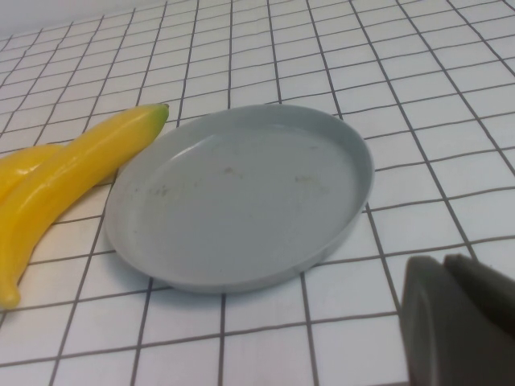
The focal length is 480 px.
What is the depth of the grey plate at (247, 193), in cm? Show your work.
Physical size ~ 17.9 cm
Edges: (107, 233), (373, 166)
Size in the image = sqrt((373 - 107)**2 + (233 - 166)**2) = 274 px
Depth = focal length * physical size / size in the image = 480 * 17.9 / 274 = 31.4 cm
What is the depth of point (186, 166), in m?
0.382
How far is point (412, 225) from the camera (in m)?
0.295
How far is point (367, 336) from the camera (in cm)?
24.5
